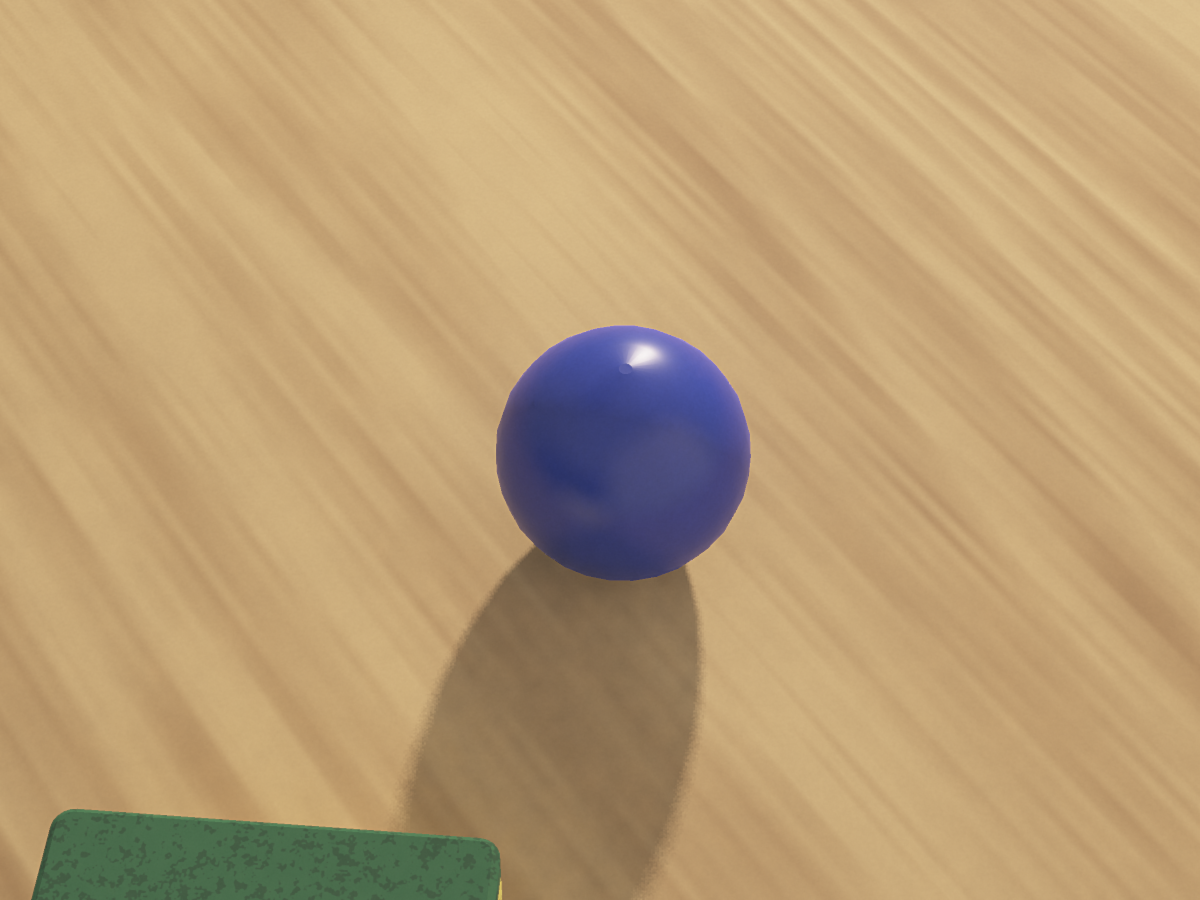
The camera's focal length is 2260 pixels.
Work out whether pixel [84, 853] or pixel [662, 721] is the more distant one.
I'd go with pixel [662, 721].
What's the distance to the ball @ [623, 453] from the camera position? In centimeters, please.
Close to 33.3 cm.
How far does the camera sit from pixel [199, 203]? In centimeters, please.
Looks like 41.5 cm.
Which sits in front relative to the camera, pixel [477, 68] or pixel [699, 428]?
pixel [699, 428]
